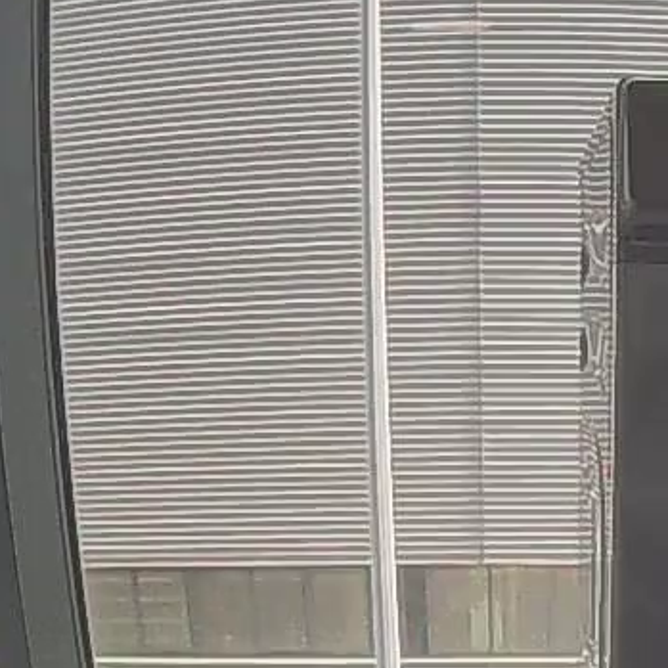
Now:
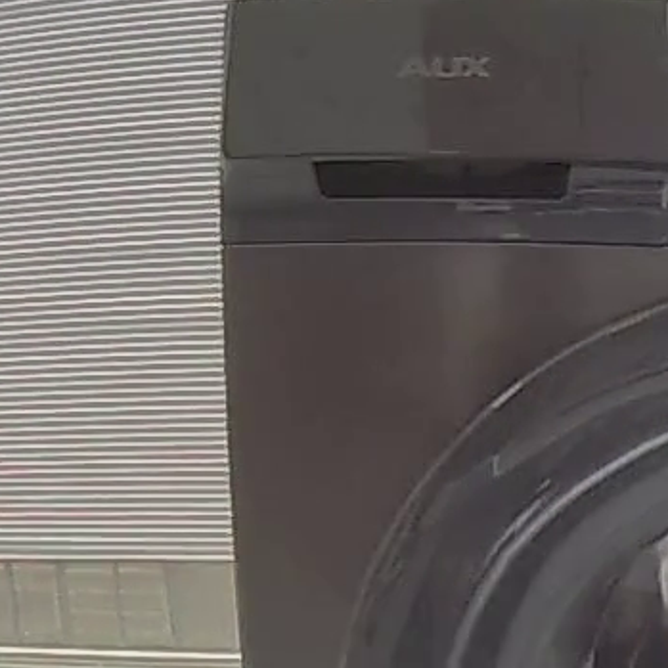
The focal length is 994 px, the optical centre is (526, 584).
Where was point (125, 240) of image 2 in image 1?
[323, 250]
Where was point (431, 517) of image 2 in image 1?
out of view
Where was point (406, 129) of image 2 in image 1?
out of view
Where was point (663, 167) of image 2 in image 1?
out of view
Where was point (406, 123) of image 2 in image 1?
out of view
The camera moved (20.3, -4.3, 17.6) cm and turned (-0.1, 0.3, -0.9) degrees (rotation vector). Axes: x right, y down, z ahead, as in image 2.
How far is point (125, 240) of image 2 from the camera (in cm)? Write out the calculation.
Same point in image 1: (323, 250)
Lens distortion: too large to triangulate
Depth by eye ≈ 108.2 cm
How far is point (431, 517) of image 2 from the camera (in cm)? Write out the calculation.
Same point in image 1: out of view, so can't triangulate
Depth by eye ≈ 46.1 cm
